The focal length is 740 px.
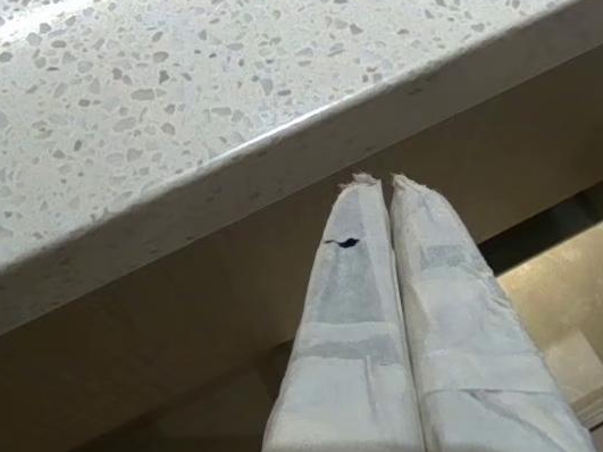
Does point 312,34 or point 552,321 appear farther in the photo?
point 552,321

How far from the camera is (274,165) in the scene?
0.651 ft

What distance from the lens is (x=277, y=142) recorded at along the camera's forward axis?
19.1 cm

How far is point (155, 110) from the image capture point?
19.3cm

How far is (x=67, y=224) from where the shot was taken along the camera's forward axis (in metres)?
0.184

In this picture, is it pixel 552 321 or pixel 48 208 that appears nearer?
pixel 48 208

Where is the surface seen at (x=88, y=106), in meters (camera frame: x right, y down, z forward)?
(-0.057, -0.031, 0.194)

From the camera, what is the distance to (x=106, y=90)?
196 millimetres

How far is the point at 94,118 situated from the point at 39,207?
0.027 meters

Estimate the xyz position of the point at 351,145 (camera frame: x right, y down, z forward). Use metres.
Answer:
(0.014, -0.023, 0.212)

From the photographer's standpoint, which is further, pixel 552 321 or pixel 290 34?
pixel 552 321

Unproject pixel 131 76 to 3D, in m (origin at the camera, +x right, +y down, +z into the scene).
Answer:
(-0.046, -0.040, 0.197)

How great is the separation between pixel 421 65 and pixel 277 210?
7.6 centimetres

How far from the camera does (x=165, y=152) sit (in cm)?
18.9

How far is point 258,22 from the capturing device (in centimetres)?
20.2

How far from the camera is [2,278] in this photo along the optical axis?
184mm

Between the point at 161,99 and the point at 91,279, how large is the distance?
2.12 inches

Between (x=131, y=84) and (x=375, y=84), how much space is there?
6.5 centimetres

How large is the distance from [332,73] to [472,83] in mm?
47

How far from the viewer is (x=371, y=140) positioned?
0.215 metres
